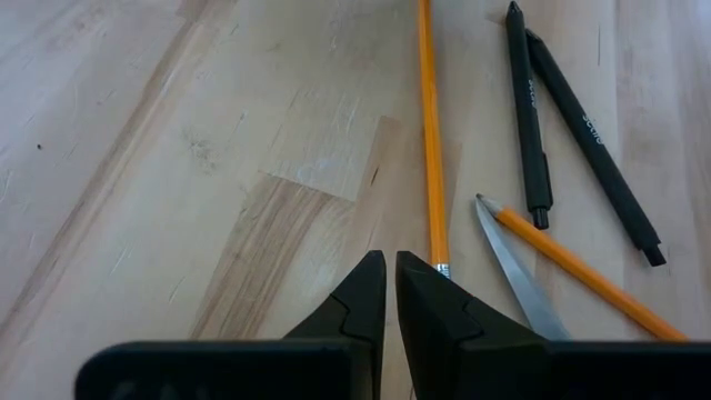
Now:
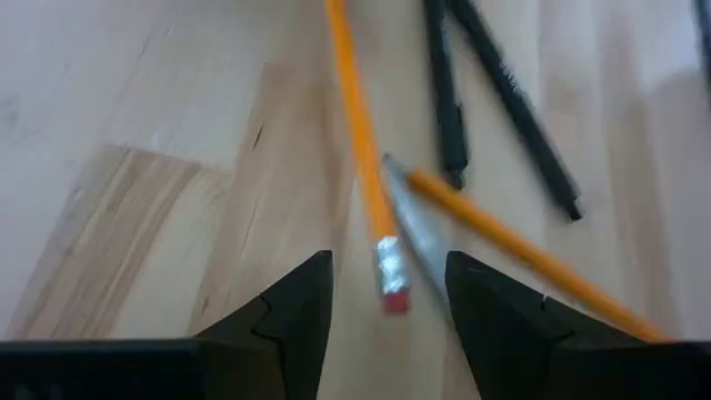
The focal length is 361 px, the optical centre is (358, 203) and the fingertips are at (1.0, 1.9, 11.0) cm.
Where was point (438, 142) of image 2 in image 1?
[523, 186]
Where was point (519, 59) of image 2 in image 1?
[598, 113]
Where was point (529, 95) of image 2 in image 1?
[607, 145]
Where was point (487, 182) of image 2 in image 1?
[570, 225]
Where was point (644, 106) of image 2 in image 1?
out of view
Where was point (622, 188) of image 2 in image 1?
[707, 239]
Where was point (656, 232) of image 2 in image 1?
out of view
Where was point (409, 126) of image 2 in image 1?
[498, 170]
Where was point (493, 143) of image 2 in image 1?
[576, 190]
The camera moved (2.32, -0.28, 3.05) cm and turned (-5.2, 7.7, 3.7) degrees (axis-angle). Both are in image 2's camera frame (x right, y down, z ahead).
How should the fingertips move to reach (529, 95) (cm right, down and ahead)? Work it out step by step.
Match in image 1: (607, 145)
Lens distortion: small, but the point shifts too little to triangulate reliably
Depth ≈ 19.1 cm
Right of the camera = (x - centre x) · depth / focal length = (529 - 358) · 19.1 / 361 = 9.0 cm
Down from the camera = (y - centre y) · depth / focal length = (95 - 203) · 19.1 / 361 = -5.7 cm
From the fingertips = (right, down, depth) - fingertips = (9.0, -5.7, 19.1) - (1.0, 1.9, 11.0) = (8.0, -7.6, 8.1) cm
Between the fingers? no
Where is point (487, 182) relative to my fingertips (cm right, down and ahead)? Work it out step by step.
Match in image 1: (570, 225)
Lens distortion: small, but the point shifts too little to triangulate reliably
Depth ≈ 16.5 cm
Right of the camera = (x - centre x) · depth / focal length = (487 - 358) · 16.5 / 361 = 5.9 cm
Down from the camera = (y - centre y) · depth / focal length = (182 - 203) · 16.5 / 361 = -1.0 cm
From the fingertips = (right, down, depth) - fingertips = (5.9, -1.0, 16.5) - (1.0, 1.9, 11.0) = (4.9, -2.9, 5.5) cm
Between the fingers? no
